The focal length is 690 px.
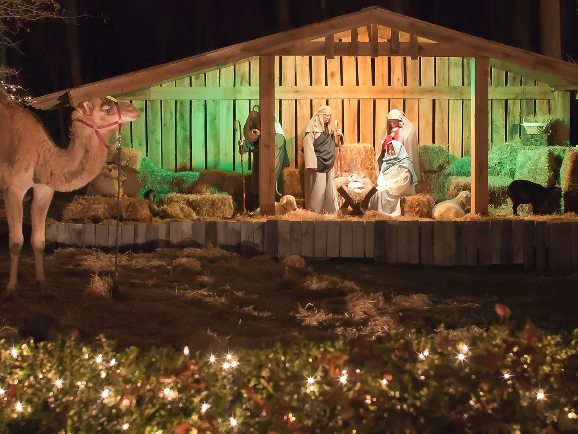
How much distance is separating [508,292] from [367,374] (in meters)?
4.79

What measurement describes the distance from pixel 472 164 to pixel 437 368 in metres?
8.37

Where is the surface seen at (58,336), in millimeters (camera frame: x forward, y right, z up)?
(4695, -1557, -806)

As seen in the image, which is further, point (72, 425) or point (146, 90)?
point (146, 90)

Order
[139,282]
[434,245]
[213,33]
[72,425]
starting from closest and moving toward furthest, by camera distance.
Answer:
1. [72,425]
2. [139,282]
3. [434,245]
4. [213,33]

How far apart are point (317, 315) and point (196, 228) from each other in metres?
3.89

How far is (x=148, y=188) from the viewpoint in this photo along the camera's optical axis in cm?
1404

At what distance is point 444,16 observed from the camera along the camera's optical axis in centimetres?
3108

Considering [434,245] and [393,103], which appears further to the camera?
[393,103]

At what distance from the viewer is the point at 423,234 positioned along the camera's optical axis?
33.2 feet

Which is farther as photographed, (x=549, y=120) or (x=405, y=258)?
(x=549, y=120)

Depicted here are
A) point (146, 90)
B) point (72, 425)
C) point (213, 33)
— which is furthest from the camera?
point (213, 33)

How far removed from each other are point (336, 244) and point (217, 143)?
18.6 ft

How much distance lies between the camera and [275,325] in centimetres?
660

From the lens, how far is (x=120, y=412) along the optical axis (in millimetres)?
3953

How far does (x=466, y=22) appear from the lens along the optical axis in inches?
1220

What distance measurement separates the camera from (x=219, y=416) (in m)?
3.95

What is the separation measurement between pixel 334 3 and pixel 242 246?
890 inches

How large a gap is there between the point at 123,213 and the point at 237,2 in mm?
23441

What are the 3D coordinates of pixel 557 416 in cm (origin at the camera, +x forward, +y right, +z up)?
(393, 152, -113)

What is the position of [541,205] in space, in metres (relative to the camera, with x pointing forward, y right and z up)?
(12.32, 4.48, 0.20)

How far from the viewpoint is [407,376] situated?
408 centimetres

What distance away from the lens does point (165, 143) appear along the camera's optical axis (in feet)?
48.8
